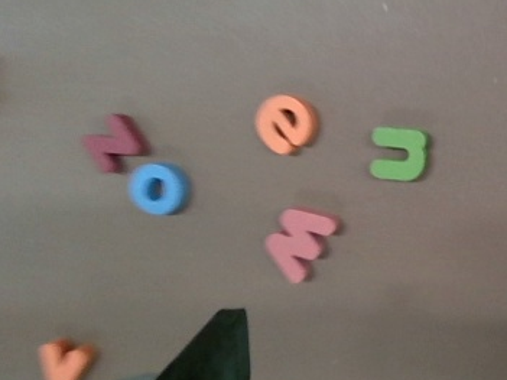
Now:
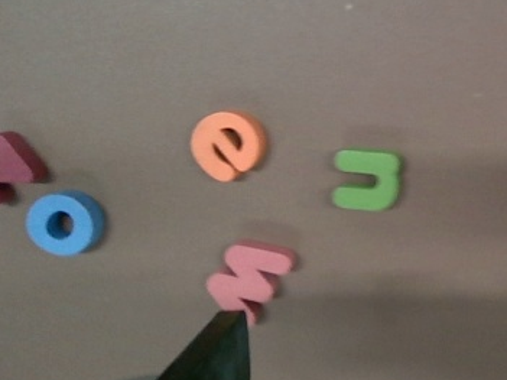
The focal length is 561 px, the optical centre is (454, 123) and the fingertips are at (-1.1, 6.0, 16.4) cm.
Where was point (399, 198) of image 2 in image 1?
[426, 170]
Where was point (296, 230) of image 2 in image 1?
[340, 197]
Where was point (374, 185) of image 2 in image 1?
[405, 158]
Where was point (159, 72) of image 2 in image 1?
[233, 64]
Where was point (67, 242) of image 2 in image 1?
[159, 203]
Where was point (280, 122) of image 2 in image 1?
[329, 104]
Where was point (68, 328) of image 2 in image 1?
[157, 278]
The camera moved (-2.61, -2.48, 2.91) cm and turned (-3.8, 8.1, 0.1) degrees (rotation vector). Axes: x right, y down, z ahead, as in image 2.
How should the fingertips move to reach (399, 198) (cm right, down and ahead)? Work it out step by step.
Same point in image 1: (426, 170)
Lens distortion: small
With the camera's turn undone = (426, 170) rotated by (3.8, -8.1, -0.1) degrees = (346, 133)
Parallax in y = 133 - 198 = -65 px
Pixels from centre = 133 - 123 = 10 px
Depth = (focal length * move down - pixels from centre * move ahead) / parallax = (561 * (-2.48) - 10 * 2.91) / (-65) = (-1391.28 - 29.1) / (-65) = -1420.38 / (-65) = 21.9 cm
Right of the camera = (x - centre x) * depth / focal length = (399 - 454) * 21.9 / 561 = -2.1 cm
Down from the camera = (y - centre y) * depth / focal length = (198 - 123) * 21.9 / 561 = 2.9 cm
Offset = (right, down, depth) - fingertips = (-2.1, 2.9, 21.9) - (-1.1, 6.0, 16.4) = (-1.0, -3.1, 5.5) cm
Is that point where the fingertips would close? no
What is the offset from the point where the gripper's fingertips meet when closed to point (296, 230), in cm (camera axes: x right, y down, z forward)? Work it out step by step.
Same point in image 1: (340, 197)
Lens distortion: small
With the camera's turn undone = (340, 197) rotated by (3.8, -8.1, -0.1) degrees = (256, 162)
Parallax in y = 162 - 230 = -68 px
Pixels from centre = 162 - 123 = 39 px
Depth = (focal length * move down - pixels from centre * move ahead) / parallax = (561 * (-2.48) - 39 * 2.91) / (-68) = (-1391.28 - 113.49) / (-68) = -1504.77 / (-68) = 22.1 cm
Right of the camera = (x - centre x) * depth / focal length = (296 - 454) * 22.1 / 561 = -6.2 cm
Down from the camera = (y - centre y) * depth / focal length = (230 - 123) * 22.1 / 561 = 4.2 cm
Offset = (right, down, depth) - fingertips = (-6.2, 4.2, 22.1) - (-1.1, 6.0, 16.4) = (-5.1, -1.8, 5.7) cm
Is that point where the fingertips would close? no
